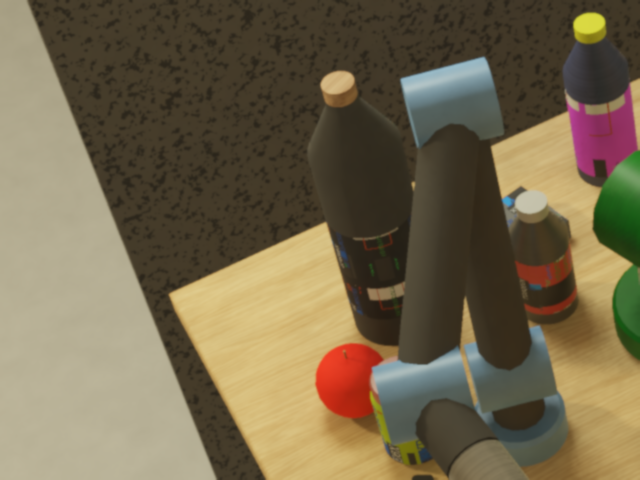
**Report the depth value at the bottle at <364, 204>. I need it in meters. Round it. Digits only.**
1.8

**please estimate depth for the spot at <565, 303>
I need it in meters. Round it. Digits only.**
1.9

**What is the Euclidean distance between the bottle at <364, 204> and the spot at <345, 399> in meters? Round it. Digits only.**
0.2

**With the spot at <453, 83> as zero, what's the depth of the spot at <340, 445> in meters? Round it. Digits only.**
0.3

